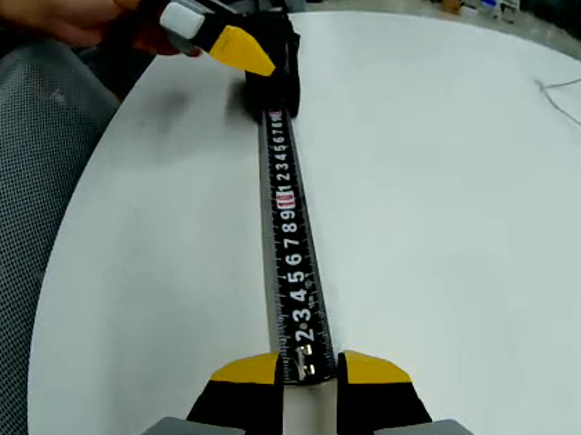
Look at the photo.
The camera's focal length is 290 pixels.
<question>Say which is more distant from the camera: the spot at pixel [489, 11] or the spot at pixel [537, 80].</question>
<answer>The spot at pixel [489, 11].</answer>
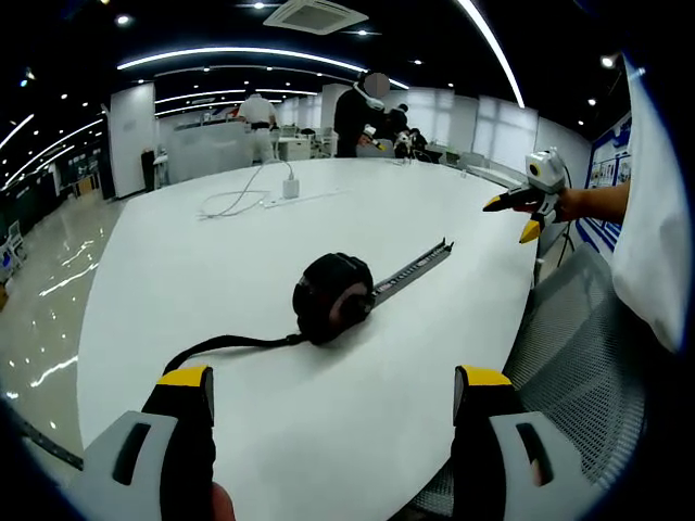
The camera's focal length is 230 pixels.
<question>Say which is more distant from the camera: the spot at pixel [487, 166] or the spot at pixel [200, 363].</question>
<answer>The spot at pixel [487, 166].</answer>
